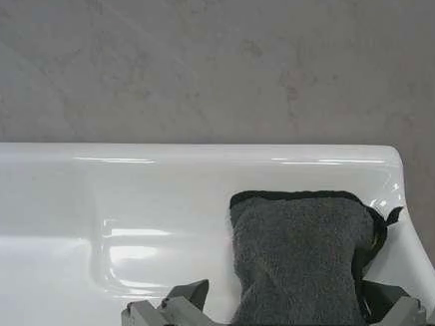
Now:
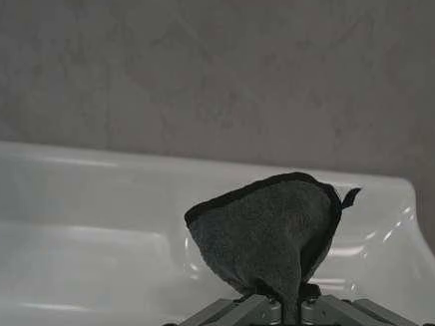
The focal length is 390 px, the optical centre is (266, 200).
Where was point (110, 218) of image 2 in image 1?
[18, 224]
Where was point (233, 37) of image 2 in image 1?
out of view
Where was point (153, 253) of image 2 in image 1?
[69, 264]
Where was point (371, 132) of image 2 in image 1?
[337, 88]
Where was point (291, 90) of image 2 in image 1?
[218, 40]
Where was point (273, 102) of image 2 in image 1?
[197, 59]
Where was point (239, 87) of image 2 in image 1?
[148, 42]
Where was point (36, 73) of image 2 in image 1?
out of view
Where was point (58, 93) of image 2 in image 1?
out of view
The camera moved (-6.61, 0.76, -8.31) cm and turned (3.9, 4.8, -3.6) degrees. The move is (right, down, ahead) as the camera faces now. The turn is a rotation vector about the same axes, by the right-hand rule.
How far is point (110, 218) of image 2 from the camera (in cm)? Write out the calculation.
In image 1: (18, 224)
Lens distortion: small
Without the rotation = (18, 224) rotated by (-3.9, -4.8, 3.6) degrees = (-34, 235)
Disparity in x = -34 - 110 = -144 px
Pixels from centre = -34 - 266 = -300 px
Depth = (focal length · move right - pixels from centre · move ahead) / disparity = (390 · (-6.61) - (-300) · (-8.31)) / (-144) = (-2577.9 - 2493) / (-144) = -5070.9 / (-144) = 35.2 cm
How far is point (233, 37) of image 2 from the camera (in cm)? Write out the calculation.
In image 1: out of view, so can't triangulate
Depth ≈ 30.4 cm
